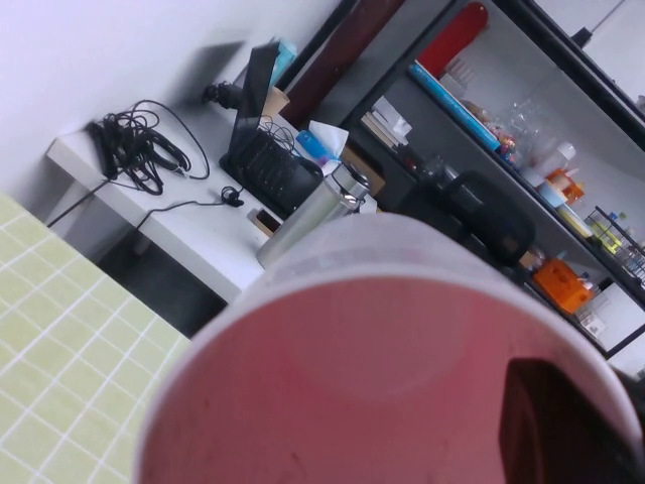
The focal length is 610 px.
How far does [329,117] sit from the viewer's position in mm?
2464

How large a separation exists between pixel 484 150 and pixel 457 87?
279mm

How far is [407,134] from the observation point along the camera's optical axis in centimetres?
256.9

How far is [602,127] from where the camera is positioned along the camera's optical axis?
2.404 metres

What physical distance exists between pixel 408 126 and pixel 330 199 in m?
1.460

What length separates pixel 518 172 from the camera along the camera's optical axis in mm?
2488

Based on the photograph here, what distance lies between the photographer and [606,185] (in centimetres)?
246.7

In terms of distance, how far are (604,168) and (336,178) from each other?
1660 millimetres

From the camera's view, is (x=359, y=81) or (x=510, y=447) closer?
(x=510, y=447)

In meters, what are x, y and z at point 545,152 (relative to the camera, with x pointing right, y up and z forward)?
(0.892, 0.386, 2.487)

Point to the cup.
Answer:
(388,363)

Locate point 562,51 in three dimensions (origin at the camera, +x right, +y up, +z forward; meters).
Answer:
(0.836, 0.690, 2.168)

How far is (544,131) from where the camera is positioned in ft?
8.102

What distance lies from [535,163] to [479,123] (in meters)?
0.282

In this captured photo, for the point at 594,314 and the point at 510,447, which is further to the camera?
the point at 594,314

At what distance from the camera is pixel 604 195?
8.137ft

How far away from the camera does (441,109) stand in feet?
8.227

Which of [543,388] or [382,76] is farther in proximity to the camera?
[382,76]
